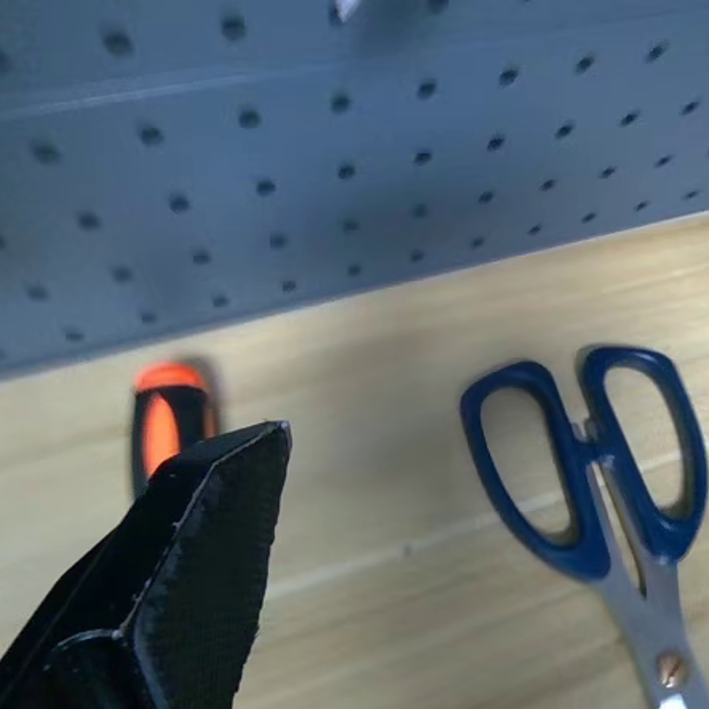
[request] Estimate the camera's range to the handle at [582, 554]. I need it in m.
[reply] About 0.199 m
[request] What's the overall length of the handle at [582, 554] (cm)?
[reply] About 7.7 cm
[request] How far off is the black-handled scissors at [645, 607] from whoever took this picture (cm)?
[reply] About 19.4 cm
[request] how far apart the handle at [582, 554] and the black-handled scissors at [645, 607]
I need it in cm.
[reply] About 2.5 cm
